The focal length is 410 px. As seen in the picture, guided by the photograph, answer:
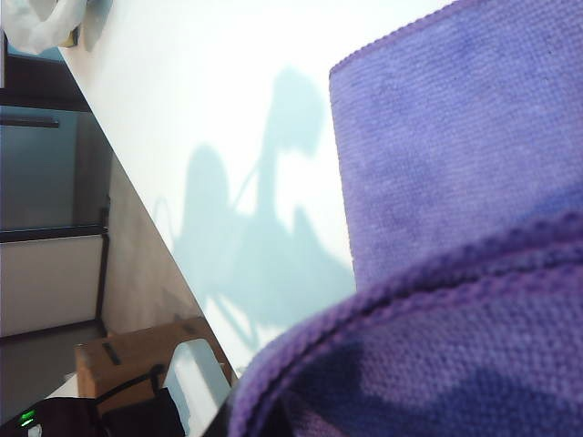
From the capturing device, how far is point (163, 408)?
402mm

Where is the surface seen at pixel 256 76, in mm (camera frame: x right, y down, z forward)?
(-24, -85, 252)

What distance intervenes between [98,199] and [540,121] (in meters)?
3.795

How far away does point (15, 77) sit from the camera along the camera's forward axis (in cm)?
248.2

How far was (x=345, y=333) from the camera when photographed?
9.7cm

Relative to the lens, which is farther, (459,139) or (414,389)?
(459,139)

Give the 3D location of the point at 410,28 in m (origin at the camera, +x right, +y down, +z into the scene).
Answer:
(0.043, -0.072, 0.159)

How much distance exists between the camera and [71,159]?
319.5cm

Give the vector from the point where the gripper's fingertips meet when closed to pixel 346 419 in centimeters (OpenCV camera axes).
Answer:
(2.2, 1.5, 1.1)

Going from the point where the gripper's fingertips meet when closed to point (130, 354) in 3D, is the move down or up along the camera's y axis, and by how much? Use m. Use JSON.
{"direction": "down", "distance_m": 0.533}

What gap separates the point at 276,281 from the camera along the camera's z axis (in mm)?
249

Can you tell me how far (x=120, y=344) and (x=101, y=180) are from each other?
2.001 metres

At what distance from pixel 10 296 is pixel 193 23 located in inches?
158.33

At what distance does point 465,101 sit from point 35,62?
9.918 feet

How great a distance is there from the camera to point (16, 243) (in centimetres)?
326.0

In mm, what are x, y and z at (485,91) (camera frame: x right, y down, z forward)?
(63, -42, 138)

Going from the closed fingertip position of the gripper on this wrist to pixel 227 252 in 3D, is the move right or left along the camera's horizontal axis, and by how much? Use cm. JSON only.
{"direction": "left", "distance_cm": 4.1}

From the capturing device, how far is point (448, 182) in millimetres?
148

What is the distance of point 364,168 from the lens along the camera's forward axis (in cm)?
17.0

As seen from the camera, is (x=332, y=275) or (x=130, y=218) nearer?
(x=332, y=275)

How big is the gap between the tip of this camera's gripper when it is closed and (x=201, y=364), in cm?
31.6

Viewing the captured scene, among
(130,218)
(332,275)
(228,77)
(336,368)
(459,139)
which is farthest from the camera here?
(130,218)

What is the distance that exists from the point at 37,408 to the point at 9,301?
12.786 feet

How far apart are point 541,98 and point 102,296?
14.084 feet

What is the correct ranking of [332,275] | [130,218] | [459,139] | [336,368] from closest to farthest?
[336,368] < [459,139] < [332,275] < [130,218]

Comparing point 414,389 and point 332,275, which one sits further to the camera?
point 332,275

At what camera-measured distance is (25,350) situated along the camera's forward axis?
3648mm
